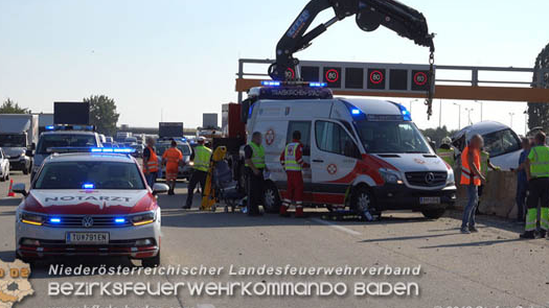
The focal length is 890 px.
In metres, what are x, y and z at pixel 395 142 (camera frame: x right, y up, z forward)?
(2.60, 0.25, 18.99)

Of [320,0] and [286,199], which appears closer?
[286,199]

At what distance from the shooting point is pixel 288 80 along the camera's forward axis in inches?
913

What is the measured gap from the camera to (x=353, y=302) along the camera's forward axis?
29.7 feet

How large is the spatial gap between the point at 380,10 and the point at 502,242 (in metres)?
11.5

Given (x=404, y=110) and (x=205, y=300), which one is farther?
(x=404, y=110)

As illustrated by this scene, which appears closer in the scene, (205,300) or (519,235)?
(205,300)

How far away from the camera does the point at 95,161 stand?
12.2 m

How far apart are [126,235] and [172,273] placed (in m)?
0.73

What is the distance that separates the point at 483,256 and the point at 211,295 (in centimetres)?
517

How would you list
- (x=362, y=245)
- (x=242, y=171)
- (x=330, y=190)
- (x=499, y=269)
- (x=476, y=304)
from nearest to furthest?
(x=476, y=304) < (x=499, y=269) < (x=362, y=245) < (x=330, y=190) < (x=242, y=171)

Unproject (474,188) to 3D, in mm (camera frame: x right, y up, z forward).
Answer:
(3749, -648, 16677)

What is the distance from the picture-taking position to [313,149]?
19.7 m

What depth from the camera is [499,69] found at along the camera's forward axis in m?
39.9

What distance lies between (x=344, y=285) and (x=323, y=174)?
9.44 metres

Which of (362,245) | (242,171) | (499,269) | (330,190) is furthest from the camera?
(242,171)

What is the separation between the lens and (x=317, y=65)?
121 feet

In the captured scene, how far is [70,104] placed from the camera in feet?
144

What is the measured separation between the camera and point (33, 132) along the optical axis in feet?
163

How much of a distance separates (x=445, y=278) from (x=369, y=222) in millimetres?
7344

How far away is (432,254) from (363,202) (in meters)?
5.46

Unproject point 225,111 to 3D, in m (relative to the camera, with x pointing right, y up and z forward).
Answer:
(-1.71, 1.49, 30.83)

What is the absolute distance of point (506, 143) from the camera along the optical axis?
28.1 m
